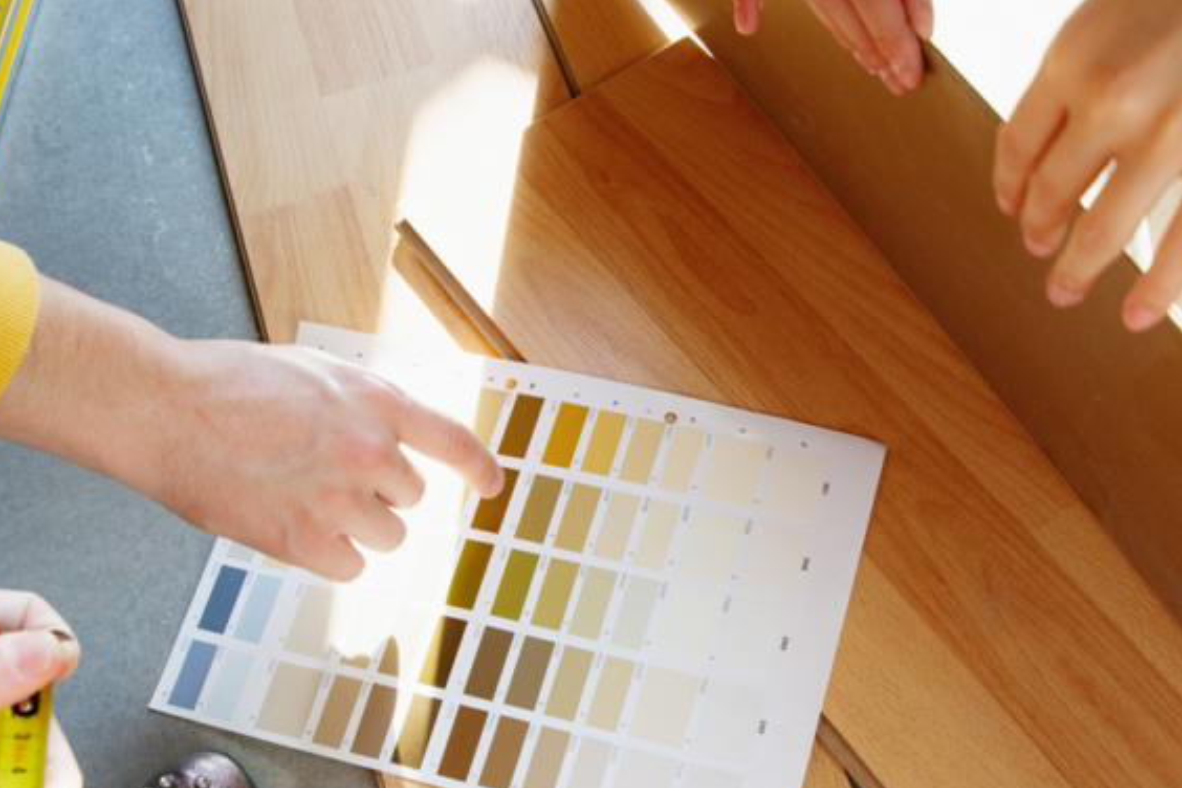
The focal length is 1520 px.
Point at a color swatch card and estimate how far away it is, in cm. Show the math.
Position in the image: (562, 608)
Opposite edges: (174, 646), (851, 583)
Size in pixels = √((851 − 174)² + (646 − 583)²) = 680 px
True size ≈ 31.5 cm
Depth = focal length × true size ÷ size in pixels = 1520 × 31.5 ÷ 680 = 70.4 cm
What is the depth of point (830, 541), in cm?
68.8
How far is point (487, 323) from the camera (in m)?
0.748
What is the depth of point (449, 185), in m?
0.771
